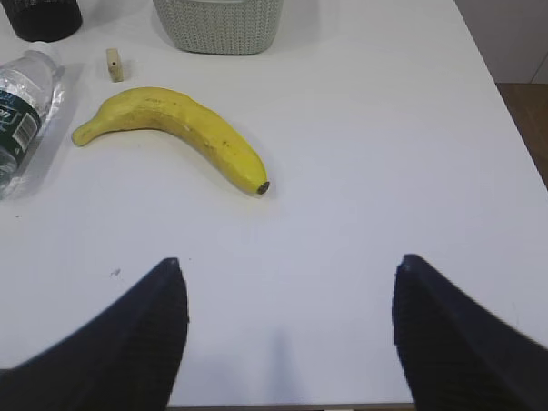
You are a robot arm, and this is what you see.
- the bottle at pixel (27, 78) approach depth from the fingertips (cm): 32.6
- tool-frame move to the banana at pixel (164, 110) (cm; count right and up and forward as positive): (-11.1, -4.6, 31.4)
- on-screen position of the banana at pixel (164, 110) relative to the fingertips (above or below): above
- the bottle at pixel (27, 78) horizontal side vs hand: left
